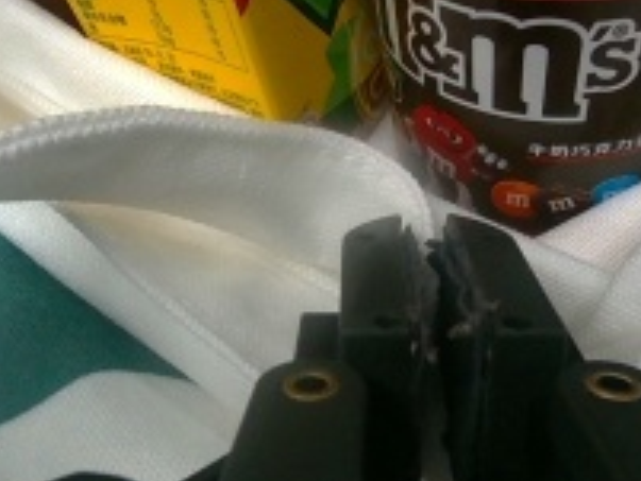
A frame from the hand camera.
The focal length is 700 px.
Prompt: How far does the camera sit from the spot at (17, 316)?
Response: About 4.9 in.

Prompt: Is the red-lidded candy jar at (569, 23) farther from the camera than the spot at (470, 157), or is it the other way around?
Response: The spot at (470, 157).

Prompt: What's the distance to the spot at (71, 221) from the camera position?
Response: About 3.8 in.

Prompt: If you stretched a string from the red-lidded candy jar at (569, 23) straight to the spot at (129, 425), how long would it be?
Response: About 3.4 in.

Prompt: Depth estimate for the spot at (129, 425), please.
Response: About 4.1 in.

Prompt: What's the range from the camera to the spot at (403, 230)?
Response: About 3.6 in.

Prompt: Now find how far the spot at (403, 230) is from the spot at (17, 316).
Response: About 2.9 in.

